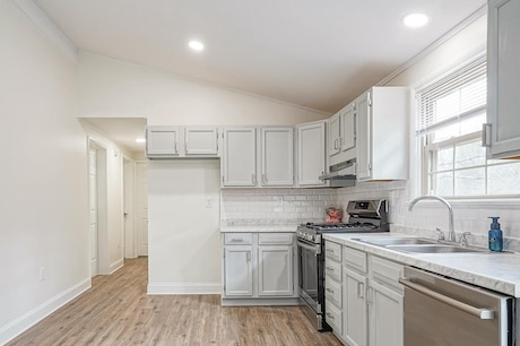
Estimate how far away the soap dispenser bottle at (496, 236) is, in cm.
176.6
